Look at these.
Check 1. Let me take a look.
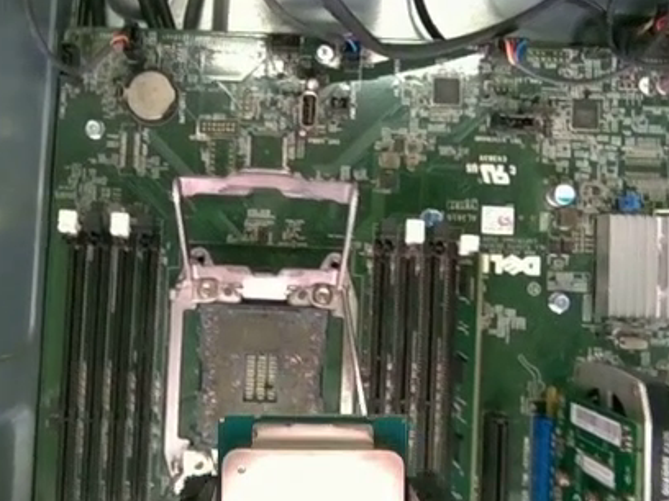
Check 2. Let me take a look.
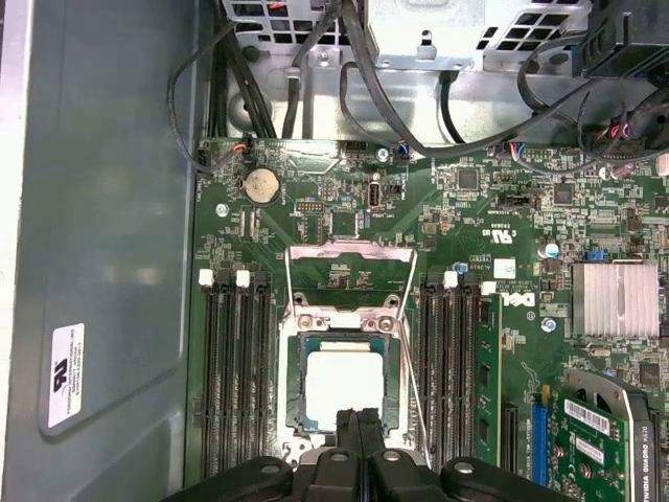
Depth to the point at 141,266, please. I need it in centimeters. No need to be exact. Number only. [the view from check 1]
26
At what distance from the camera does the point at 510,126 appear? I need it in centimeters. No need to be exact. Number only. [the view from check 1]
27
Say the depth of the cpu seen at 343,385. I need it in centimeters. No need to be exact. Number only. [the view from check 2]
23
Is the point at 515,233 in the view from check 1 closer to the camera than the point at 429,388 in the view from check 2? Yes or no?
No
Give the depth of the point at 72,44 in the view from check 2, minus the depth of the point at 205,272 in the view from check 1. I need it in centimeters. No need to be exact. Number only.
-13
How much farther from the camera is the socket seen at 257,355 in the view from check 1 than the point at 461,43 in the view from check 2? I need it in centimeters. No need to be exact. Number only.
9
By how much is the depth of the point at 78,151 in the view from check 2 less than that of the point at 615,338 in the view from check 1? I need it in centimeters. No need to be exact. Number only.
14
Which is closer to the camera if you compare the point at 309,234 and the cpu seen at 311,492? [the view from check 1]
cpu seen at 311,492
